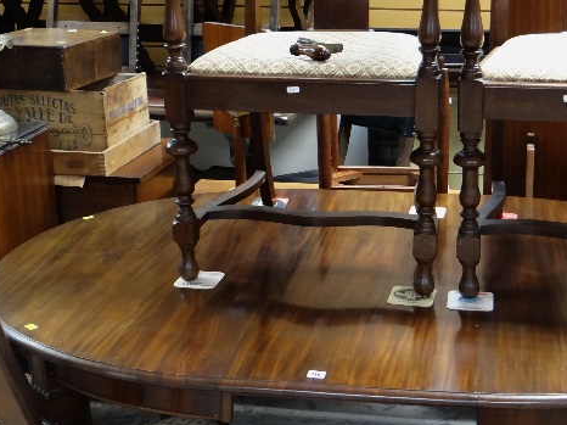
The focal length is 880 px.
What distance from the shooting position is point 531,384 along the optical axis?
4.44 ft

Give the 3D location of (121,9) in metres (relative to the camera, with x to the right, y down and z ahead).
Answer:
(-0.96, -1.21, 5.30)

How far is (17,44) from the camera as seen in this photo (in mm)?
2877

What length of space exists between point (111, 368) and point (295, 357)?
0.98 feet

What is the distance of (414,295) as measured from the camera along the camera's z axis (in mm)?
1703

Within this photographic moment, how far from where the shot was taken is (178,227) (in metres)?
1.77

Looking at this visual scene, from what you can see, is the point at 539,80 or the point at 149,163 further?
the point at 149,163

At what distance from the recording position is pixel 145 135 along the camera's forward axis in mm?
3264

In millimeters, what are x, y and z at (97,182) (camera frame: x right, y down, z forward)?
(-616, -103, 3007)

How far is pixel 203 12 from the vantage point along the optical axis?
16.8ft

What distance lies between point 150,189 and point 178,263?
125cm

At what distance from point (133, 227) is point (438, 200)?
0.78 metres

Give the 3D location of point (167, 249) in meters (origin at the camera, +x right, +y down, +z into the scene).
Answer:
(-0.26, 0.08, 2.00)

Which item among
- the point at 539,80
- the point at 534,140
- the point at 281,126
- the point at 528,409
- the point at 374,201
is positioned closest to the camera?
the point at 528,409

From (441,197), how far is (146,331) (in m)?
1.01

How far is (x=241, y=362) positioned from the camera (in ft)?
4.81

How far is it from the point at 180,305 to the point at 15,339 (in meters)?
0.30

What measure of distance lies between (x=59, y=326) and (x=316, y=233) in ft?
2.32

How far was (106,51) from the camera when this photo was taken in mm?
3063

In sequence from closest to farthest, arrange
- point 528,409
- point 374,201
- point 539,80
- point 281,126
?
1. point 528,409
2. point 539,80
3. point 374,201
4. point 281,126

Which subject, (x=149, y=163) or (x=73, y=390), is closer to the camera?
(x=73, y=390)

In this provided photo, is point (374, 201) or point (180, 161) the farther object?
point (374, 201)

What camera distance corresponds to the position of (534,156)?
9.06 feet
